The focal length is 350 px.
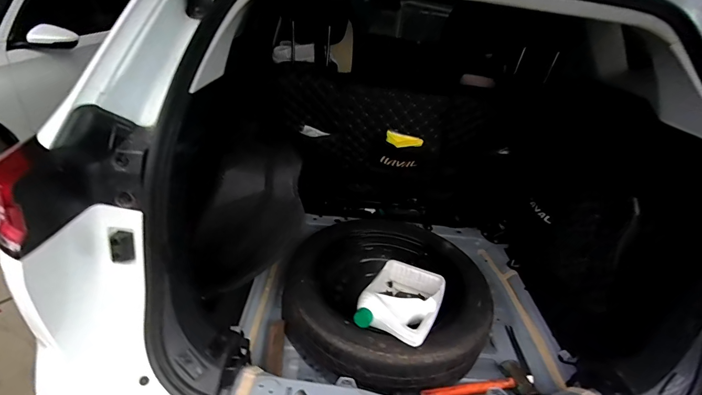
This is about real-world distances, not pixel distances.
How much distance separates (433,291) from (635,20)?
856mm

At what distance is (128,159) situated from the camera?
1.995ft

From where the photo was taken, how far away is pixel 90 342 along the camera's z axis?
2.183 feet

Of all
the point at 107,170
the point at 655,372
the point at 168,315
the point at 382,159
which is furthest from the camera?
the point at 382,159

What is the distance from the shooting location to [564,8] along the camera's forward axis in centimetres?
73.2

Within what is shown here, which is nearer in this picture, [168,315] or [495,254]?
[168,315]

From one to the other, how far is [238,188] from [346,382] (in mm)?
517

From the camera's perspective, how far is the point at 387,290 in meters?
1.145

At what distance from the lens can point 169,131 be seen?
617 mm

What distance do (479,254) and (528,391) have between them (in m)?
0.634

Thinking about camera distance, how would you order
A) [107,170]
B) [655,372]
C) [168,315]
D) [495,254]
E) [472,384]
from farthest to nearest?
[495,254], [472,384], [655,372], [168,315], [107,170]

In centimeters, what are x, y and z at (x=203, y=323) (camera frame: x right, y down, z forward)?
(-31.0, 26.8, 74.8)

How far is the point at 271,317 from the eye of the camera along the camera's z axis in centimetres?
109.6

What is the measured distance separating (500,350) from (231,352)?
2.680ft

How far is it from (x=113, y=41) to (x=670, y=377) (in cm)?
127.0

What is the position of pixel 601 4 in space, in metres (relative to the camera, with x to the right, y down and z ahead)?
(0.505, -0.389, 0.715)

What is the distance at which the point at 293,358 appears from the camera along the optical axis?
3.317 feet

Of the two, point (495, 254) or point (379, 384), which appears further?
point (495, 254)

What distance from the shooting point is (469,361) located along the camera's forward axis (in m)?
0.959

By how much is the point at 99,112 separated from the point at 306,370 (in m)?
0.784

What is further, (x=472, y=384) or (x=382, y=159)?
(x=382, y=159)

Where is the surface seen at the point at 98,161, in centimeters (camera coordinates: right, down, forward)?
(-41.7, -5.9, 59.4)

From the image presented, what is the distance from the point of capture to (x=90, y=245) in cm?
63.7
